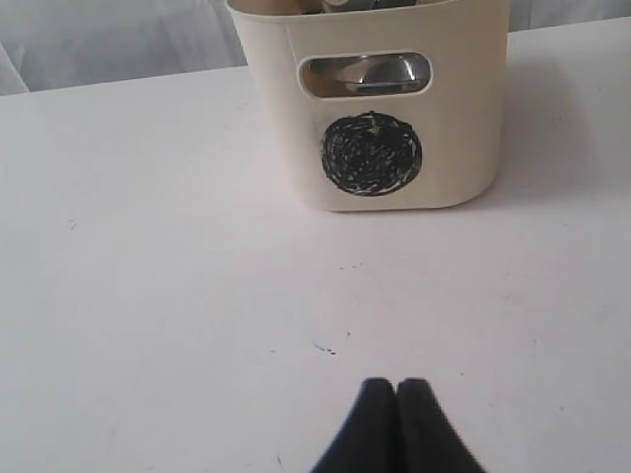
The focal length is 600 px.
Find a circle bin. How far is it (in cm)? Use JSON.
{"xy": [382, 100], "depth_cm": 36.3}
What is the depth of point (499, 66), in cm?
37.3
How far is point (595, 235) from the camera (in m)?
0.39
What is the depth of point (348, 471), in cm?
8.2
